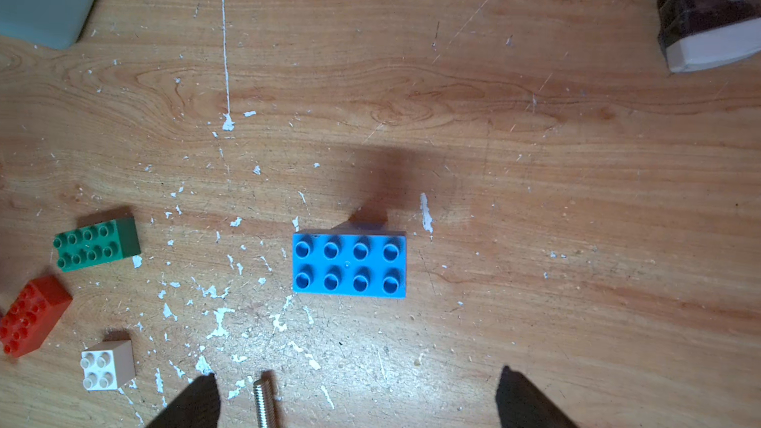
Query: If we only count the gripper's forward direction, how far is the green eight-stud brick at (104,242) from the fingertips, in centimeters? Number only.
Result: 17.2
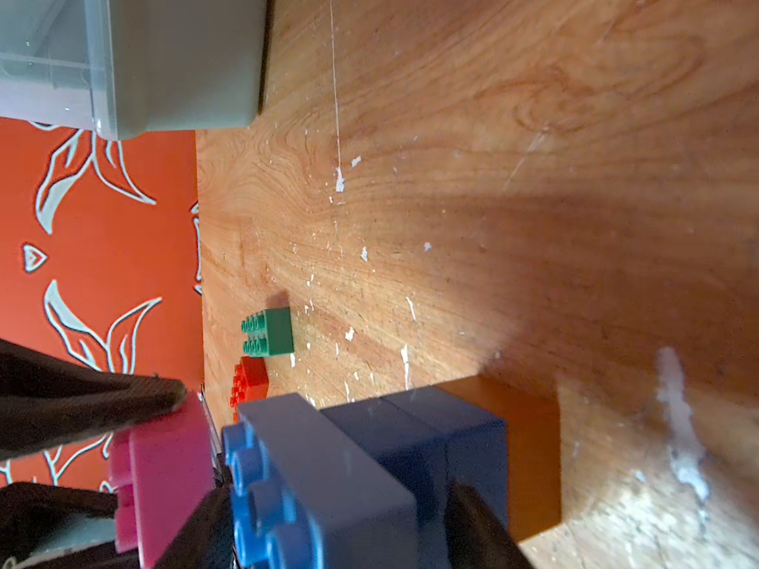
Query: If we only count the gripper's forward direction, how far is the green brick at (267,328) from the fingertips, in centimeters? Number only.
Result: 19.9
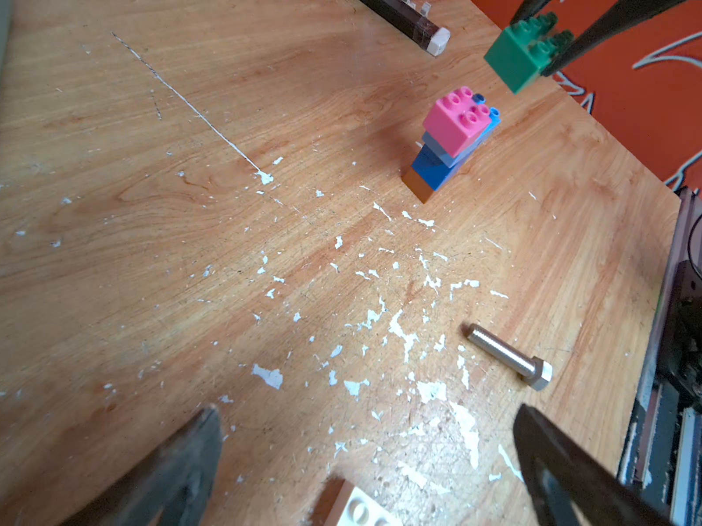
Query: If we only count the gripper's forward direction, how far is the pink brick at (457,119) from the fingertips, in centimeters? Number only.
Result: 17.3
